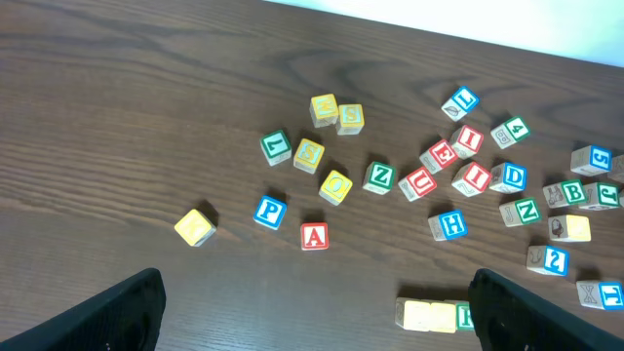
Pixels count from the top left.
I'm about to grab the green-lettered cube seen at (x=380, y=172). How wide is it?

roughly 3.4 cm

